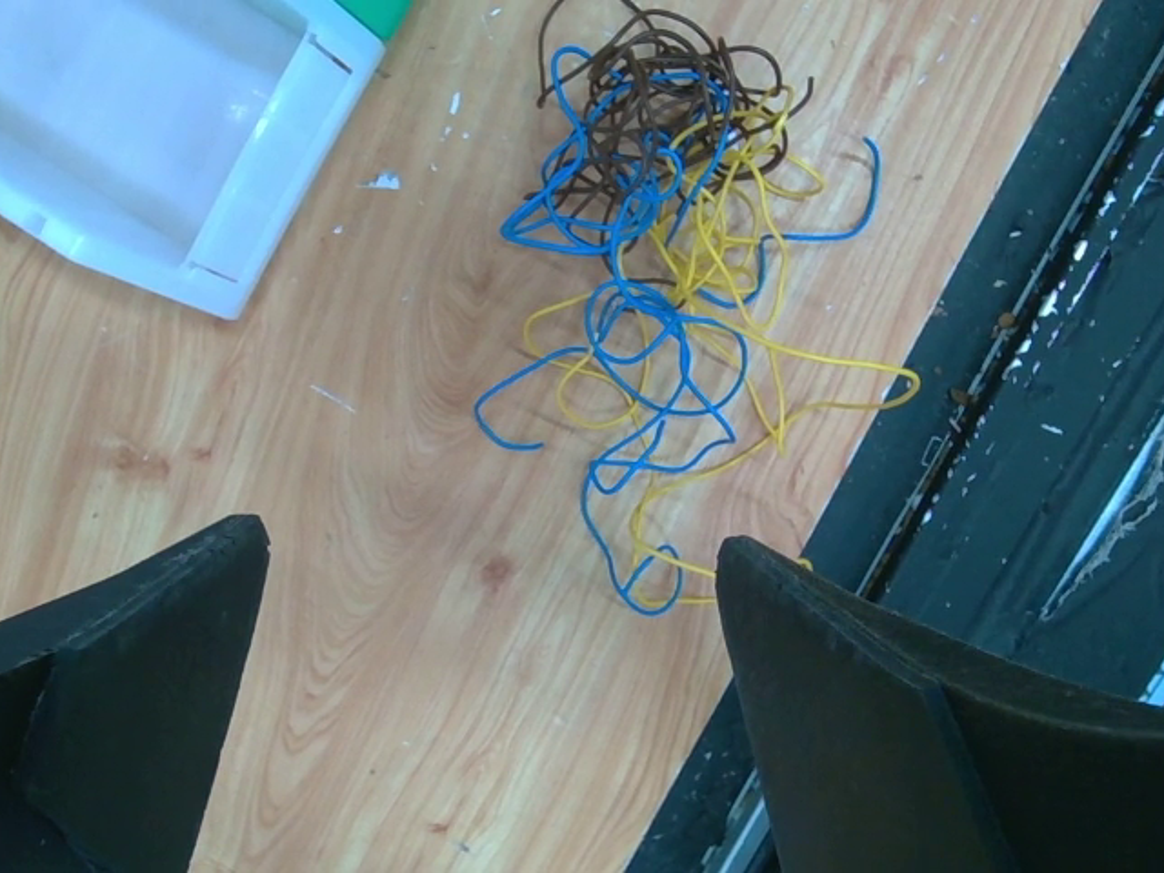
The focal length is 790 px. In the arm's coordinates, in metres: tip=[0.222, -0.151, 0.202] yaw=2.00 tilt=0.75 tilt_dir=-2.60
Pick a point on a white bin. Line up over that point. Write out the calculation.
White bin: pixel (133, 119)
Spot straight below the gripper: (540, 431)
Offset right in the picture ≈ -0.173 m
Offset up in the picture ≈ 0.129 m
Picture right, in the arm's axes = (cos(yaw), sin(yaw)) = (cos(2.00), sin(2.00)) = (-0.416, 0.909)
Picture up, in the arm's axes = (-sin(yaw), cos(yaw)) = (-0.909, -0.416)
Move = offset right · picture right + offset up · picture up = -0.173 · (-0.416, 0.909) + 0.129 · (-0.909, -0.416) = (-0.045, -0.211) m
New position = tip + move = (0.222, -0.151) + (-0.045, -0.211) = (0.177, -0.362) m
Length of the move = √((-0.045)² + (-0.211)²) = 0.216 m
Lined up to begin with (within 0.02 m)? 0.216 ≥ 0.02, so no
